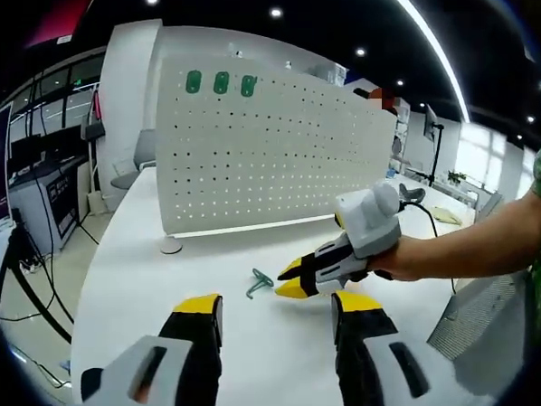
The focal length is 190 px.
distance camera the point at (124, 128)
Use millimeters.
roughly 1695 millimeters
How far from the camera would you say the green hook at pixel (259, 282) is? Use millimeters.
roughly 288 millimeters
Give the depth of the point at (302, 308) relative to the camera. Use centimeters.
roughly 25.0 centimeters
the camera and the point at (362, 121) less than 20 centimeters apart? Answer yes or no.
no
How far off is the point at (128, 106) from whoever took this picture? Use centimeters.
roughly 160.6 centimeters
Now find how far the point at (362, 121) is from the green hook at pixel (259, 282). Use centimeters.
roughly 49.2 centimeters
